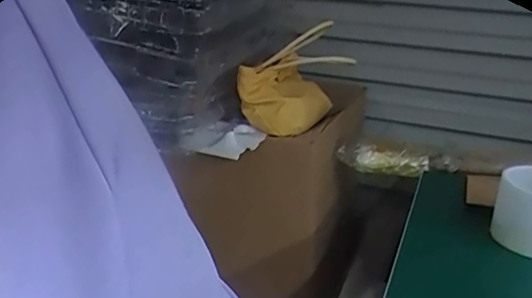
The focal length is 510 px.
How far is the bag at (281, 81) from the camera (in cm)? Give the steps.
Opposite edges: (244, 116), (353, 58)
Physical size ≈ 19.0 cm
Size in the image = √((353 − 244)² + (116 − 58)²) = 123 px
Depth = focal length × physical size / size in the image = 510 × 19.0 / 123 = 78.8 cm
